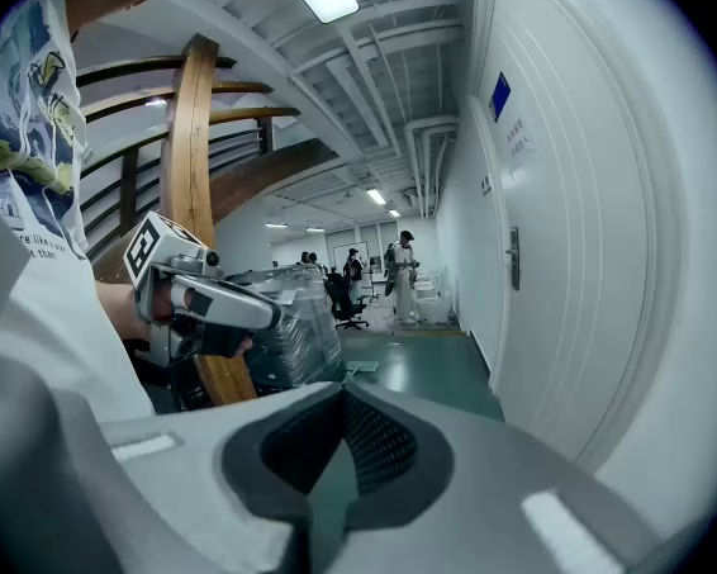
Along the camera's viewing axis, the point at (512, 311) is 97.0 cm out.
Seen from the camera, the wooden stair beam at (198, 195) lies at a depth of 47.3 cm.
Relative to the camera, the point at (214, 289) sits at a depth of 14.0 cm.
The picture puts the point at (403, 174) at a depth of 307.7 cm.
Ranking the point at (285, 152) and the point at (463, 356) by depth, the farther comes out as the point at (463, 356).
